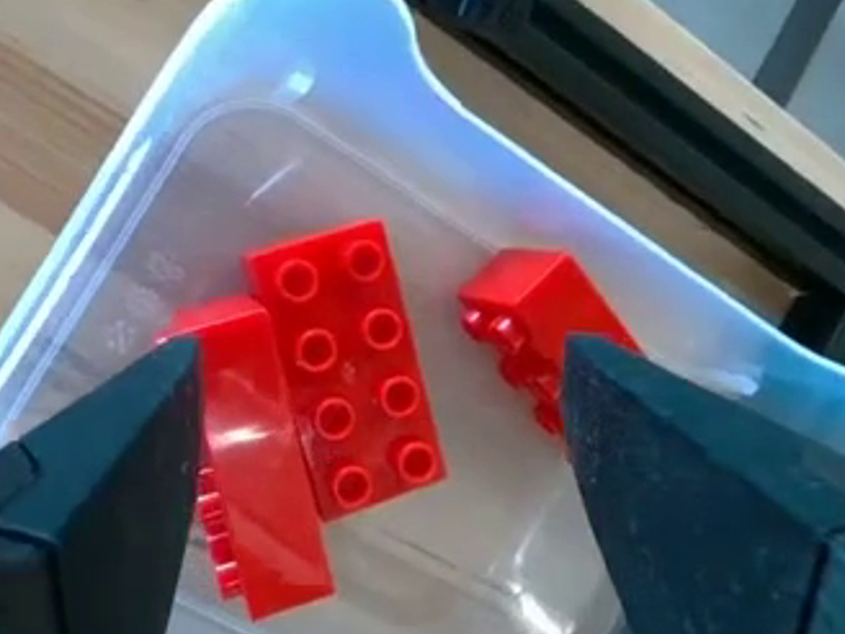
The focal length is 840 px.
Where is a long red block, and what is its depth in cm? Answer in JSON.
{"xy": [323, 277], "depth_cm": 18.7}
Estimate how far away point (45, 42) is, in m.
0.198
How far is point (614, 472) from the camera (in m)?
0.090
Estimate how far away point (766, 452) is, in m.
0.072
